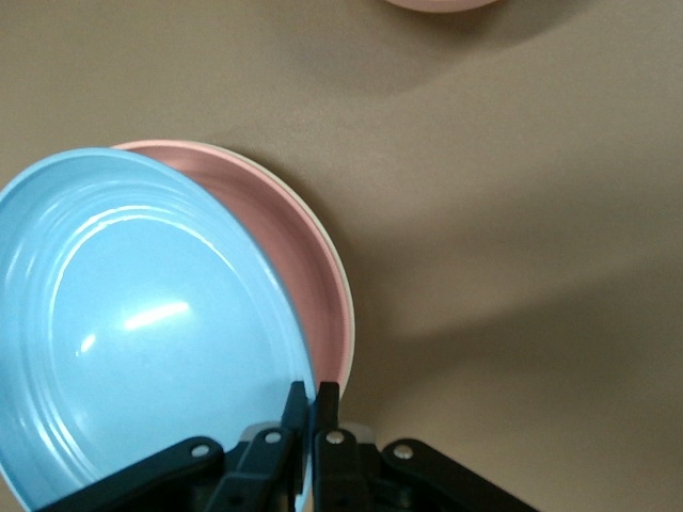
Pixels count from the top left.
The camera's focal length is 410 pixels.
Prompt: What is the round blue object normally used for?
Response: It is normally used for serving or holding food.

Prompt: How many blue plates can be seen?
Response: There is one blue plate.

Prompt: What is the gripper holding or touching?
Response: The gripper's jaws appear to be closed on the rim of the light blue plate.

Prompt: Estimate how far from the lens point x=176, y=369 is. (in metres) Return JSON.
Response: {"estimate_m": 0.167}

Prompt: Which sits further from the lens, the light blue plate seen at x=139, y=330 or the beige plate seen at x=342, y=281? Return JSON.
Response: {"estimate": "beige plate"}

